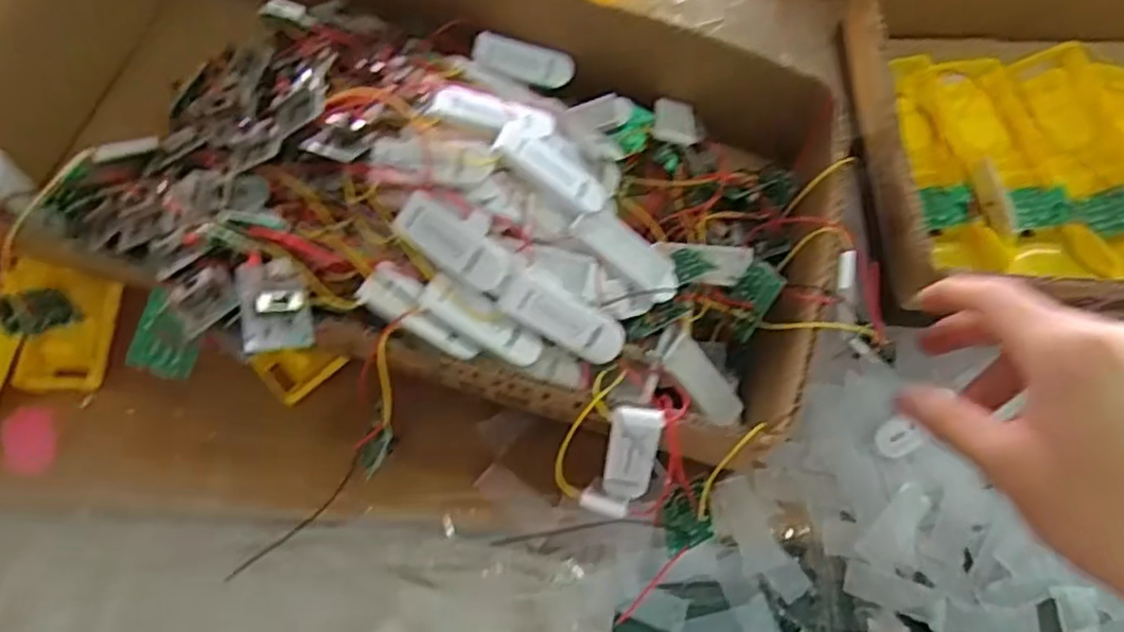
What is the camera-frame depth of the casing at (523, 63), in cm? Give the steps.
Edges: (471, 48), (574, 76)
Real size across the line of sight ≈ 6.3 cm
Apparent size = √((574 - 471)² + (76 - 48)²) = 107 px
Focal length ≈ 730 px
Depth = focal length × real size / apparent size = 730 × 6.3 / 107 = 43.0 cm
